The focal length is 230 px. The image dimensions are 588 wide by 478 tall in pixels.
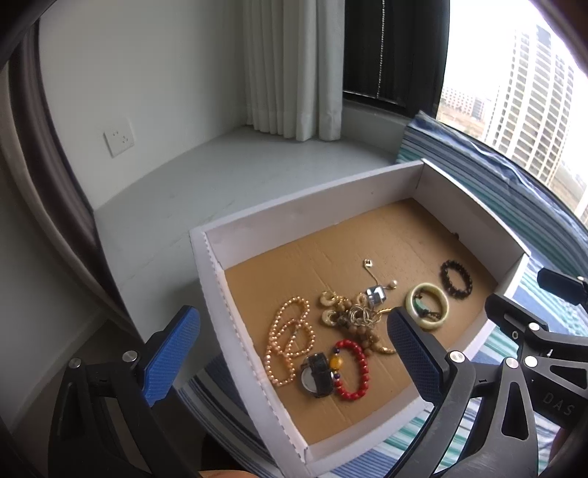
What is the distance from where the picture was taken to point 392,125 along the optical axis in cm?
56.3

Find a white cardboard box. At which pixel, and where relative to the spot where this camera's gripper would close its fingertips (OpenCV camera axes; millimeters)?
[206, 265], offset (-92, -11, 103)

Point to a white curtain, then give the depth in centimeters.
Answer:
(290,66), 51.4 centimeters

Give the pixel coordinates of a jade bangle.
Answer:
(428, 305)

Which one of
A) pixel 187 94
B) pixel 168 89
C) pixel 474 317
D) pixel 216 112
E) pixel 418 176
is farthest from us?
pixel 216 112

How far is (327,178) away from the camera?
0.53 m

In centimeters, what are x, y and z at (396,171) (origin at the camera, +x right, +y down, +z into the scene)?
(19.7, -13.6, 37.9)

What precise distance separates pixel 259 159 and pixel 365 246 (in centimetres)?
39.3

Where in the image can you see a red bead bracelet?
[354, 370]

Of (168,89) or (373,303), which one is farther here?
(168,89)

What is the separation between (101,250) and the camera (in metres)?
0.40

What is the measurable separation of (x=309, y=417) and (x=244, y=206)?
15.52 inches

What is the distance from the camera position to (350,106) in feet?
2.07

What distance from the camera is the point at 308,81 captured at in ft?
1.75

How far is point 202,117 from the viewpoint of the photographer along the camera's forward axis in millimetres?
651

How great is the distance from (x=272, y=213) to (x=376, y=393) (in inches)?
10.90

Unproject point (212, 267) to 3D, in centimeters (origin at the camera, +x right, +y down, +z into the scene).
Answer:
(-8.4, 2.6, 23.2)

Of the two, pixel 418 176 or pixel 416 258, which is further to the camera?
pixel 418 176

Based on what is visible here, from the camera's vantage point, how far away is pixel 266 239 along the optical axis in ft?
1.15

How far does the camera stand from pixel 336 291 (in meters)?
0.32

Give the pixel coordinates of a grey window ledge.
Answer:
[220,172]

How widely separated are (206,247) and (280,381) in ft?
0.60

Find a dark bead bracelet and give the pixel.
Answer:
(456, 279)
